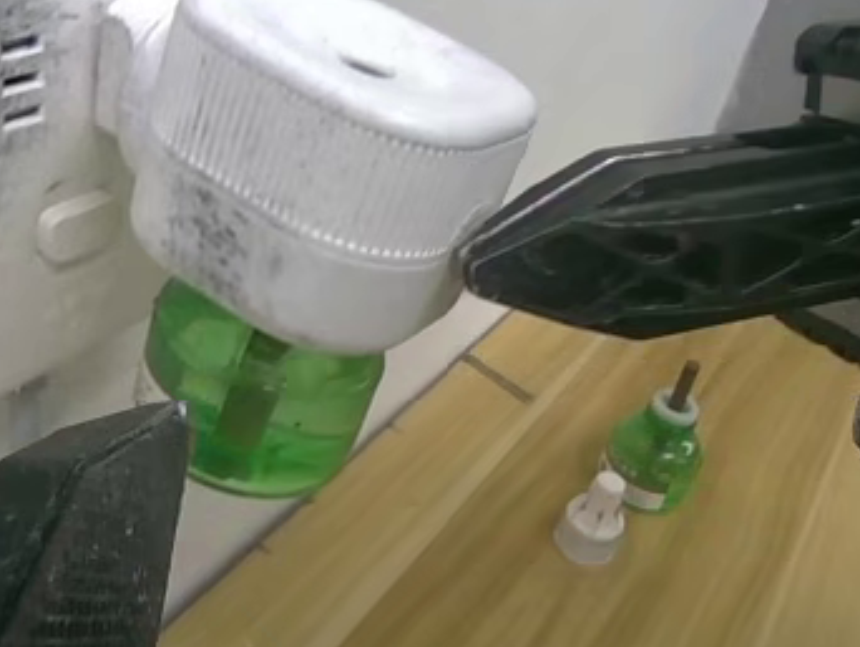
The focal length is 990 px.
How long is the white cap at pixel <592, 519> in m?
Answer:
About 0.043 metres
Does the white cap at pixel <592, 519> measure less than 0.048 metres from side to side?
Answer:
Yes
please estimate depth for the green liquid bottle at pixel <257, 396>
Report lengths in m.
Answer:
About 0.137 metres
